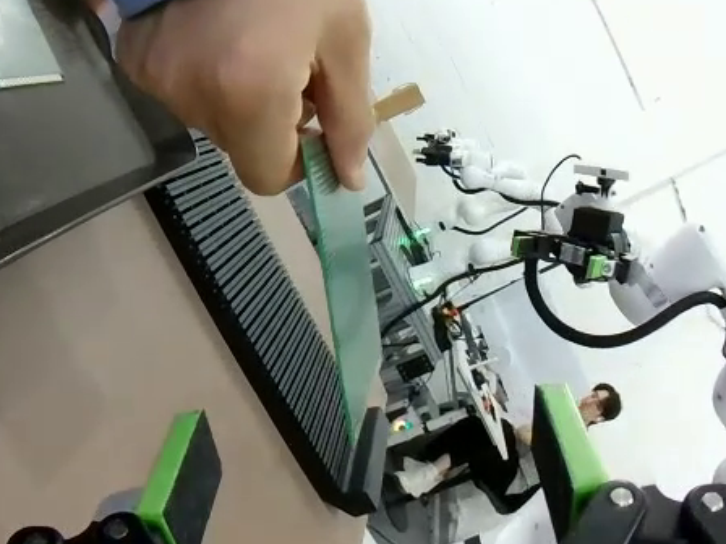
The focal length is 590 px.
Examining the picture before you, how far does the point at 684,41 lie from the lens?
3.607 meters

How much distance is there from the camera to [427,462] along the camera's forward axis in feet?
9.874

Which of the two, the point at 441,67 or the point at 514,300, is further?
the point at 441,67

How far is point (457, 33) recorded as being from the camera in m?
3.818

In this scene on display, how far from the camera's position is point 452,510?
371.1 centimetres

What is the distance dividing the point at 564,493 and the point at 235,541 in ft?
1.269

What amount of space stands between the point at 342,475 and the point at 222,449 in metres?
0.189

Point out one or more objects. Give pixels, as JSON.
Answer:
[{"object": "held PCB", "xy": [350, 289]}]

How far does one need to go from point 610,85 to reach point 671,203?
1.028m

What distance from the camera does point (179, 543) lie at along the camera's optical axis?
0.106 meters

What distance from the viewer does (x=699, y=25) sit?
353.3cm

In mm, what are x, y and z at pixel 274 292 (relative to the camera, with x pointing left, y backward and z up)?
(99, -654, -23)

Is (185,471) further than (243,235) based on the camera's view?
No

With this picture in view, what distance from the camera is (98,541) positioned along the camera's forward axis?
3.71 inches

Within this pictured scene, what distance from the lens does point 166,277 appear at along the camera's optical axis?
49.2 centimetres

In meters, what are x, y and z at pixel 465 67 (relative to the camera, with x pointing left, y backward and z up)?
(-0.738, -3.911, 1.424)

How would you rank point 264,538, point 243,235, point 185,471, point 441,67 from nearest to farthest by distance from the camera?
point 185,471 → point 264,538 → point 243,235 → point 441,67

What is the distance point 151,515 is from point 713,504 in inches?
4.12
